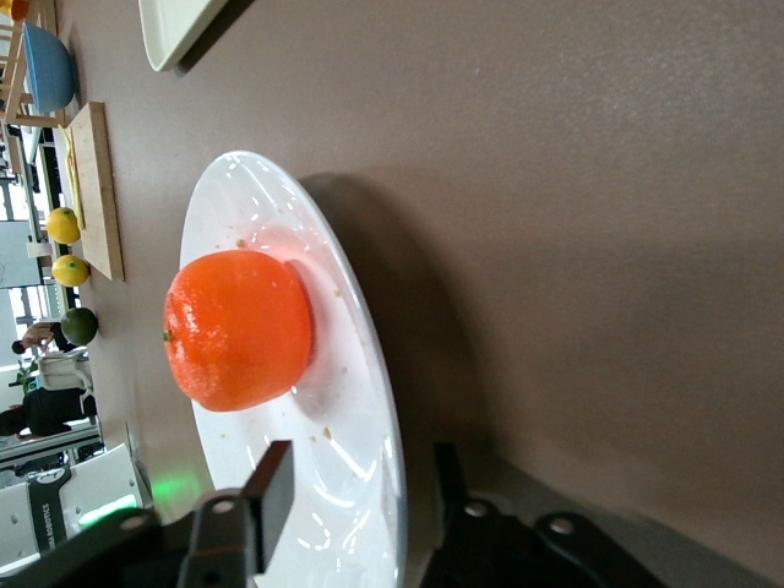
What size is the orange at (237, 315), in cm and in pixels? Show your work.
Physical size ≈ 7.3 cm
Edge pixels: (228, 251), (250, 407)
Size in the image = √((250 − 228)² + (407 − 251)²) = 158 px
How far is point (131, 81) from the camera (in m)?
0.476
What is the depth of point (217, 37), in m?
0.288
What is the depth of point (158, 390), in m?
0.592
